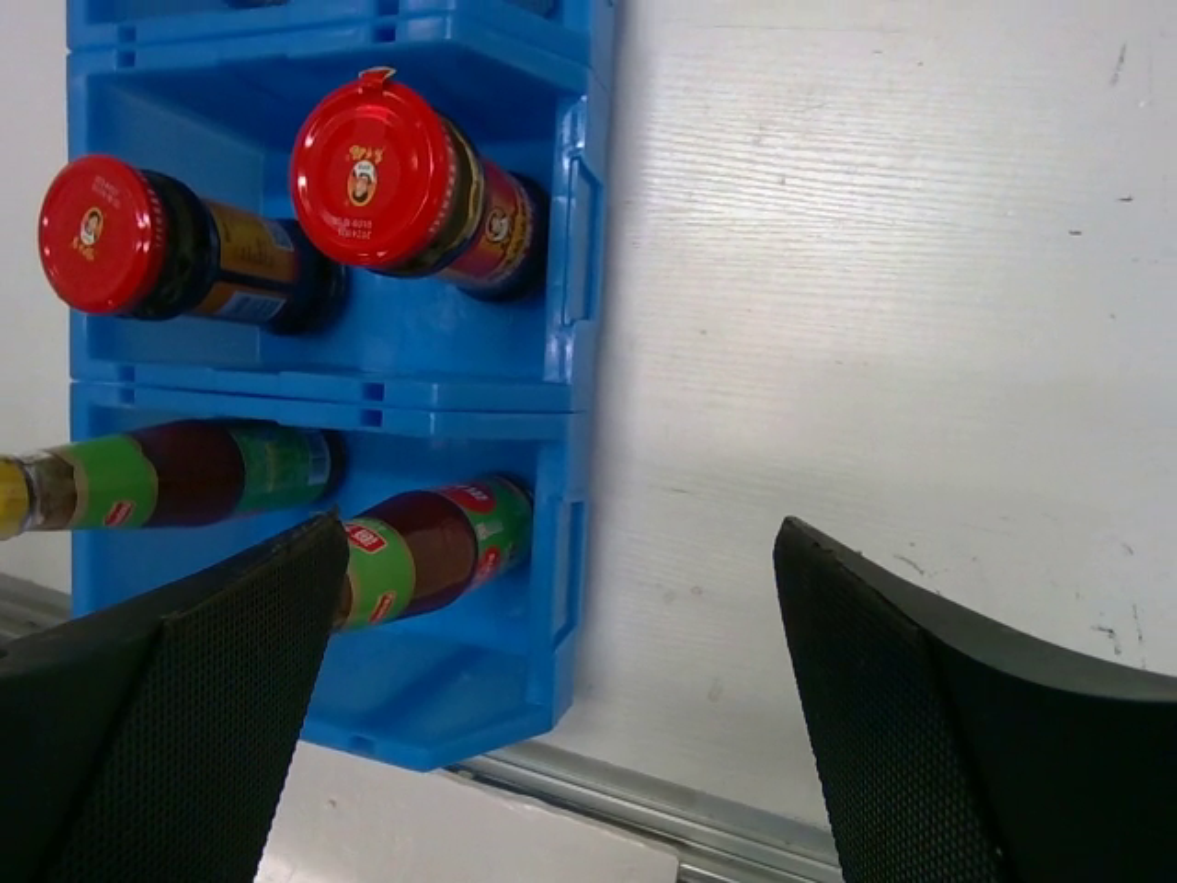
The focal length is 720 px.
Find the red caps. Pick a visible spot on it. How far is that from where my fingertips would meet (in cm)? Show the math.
Where the fingertips would meet: pixel (558, 532), depth ≈ 14.9 cm
Red caps: pixel (381, 168), depth ≈ 25.3 cm
Ahead = object depth - fingertip depth = 25.3 - 14.9 = 10.4 cm
Right of the fingertips ≈ -6.7 cm
Down from the fingertips ≈ -11.7 cm
Distance = √(ahead² + right² + down²) = √(10.4² + (-6.7)² + (-11.7)²) = 17.0 cm
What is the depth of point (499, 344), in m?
0.394
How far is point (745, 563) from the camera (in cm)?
36.3
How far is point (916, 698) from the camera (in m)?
0.086
